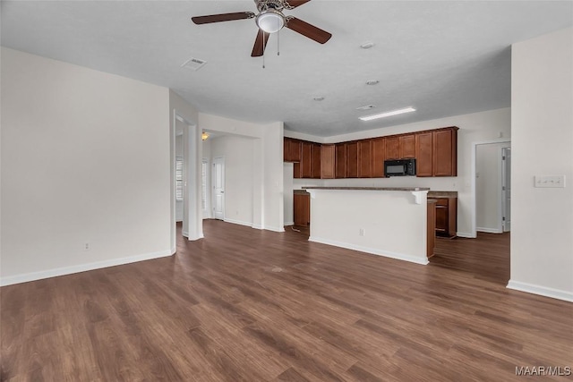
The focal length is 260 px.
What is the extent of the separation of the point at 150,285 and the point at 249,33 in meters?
2.98

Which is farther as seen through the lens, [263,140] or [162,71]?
[263,140]

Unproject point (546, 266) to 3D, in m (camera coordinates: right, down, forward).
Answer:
(2.73, 0.79, 2.76)

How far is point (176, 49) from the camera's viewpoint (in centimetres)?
300

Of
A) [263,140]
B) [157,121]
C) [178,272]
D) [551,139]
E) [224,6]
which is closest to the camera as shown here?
[224,6]

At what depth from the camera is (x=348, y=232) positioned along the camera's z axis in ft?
15.8

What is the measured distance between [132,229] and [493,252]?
233 inches

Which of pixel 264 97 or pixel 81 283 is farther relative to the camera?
pixel 264 97

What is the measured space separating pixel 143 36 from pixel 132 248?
2886 millimetres

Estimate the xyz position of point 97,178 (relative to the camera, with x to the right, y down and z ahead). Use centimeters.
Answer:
(-263, -17, 365)

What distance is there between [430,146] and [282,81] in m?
4.09

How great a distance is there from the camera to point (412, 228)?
3.99 m

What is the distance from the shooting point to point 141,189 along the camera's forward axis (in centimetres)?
405

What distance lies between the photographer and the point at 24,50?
3084 mm

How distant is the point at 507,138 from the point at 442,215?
1968mm

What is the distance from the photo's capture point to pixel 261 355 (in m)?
1.81

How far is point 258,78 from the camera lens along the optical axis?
380cm

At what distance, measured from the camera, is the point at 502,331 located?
208cm

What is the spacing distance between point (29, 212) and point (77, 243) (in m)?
0.64

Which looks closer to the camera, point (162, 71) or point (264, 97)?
point (162, 71)

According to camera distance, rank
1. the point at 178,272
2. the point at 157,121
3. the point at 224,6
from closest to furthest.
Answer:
the point at 224,6 < the point at 178,272 < the point at 157,121

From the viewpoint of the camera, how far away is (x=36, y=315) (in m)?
2.35

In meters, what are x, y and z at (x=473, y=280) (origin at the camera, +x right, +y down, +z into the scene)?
(2.26, 1.09, 3.19)
